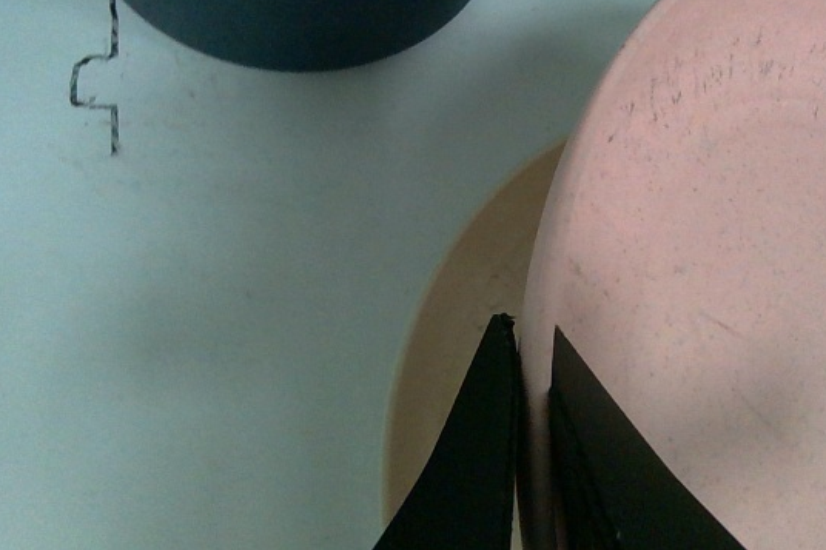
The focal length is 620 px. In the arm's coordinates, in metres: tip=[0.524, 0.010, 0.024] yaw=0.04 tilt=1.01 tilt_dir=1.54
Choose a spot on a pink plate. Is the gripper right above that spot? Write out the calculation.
Pink plate: at (738, 261)
Going straight down, the gripper lands at: (506, 321)
Gap right in the picture ≈ 0.062 m
Gap up in the picture ≈ 0.025 m
Picture right, in the arm's axes = (cos(yaw), sin(yaw)) = (cos(0.04), sin(0.04)) = (0.999, 0.040)
Picture up, in the arm's axes = (-sin(yaw), cos(yaw)) = (-0.040, 0.999)
Move = gap right · picture right + gap up · picture up = 0.062 · (0.999, 0.040) + 0.025 · (-0.040, 0.999) = (0.061, 0.027) m
Goal = tip + move = (0.524, 0.010) + (0.061, 0.027) = (0.585, 0.037) m
Length of the move = √(0.061² + 0.027²) = 0.067 m
Lined up (within 0.02 m)? 0.067 ≥ 0.02, so no
